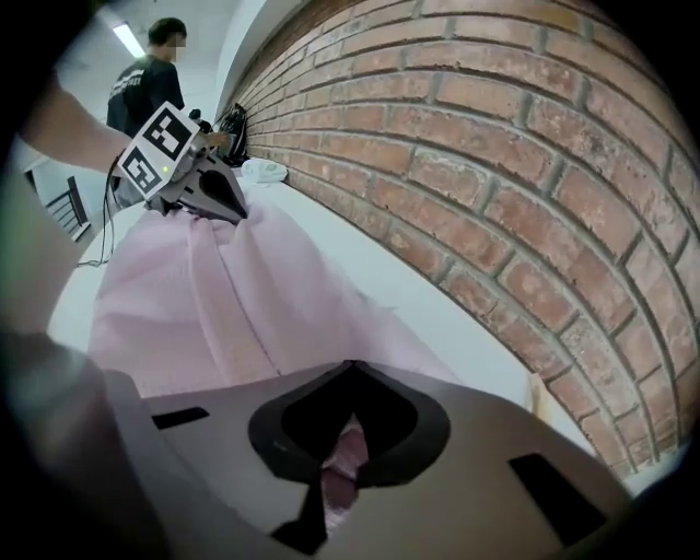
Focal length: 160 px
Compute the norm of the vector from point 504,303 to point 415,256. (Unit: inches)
6 in

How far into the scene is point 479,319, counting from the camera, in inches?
8 in

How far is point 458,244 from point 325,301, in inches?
7 in

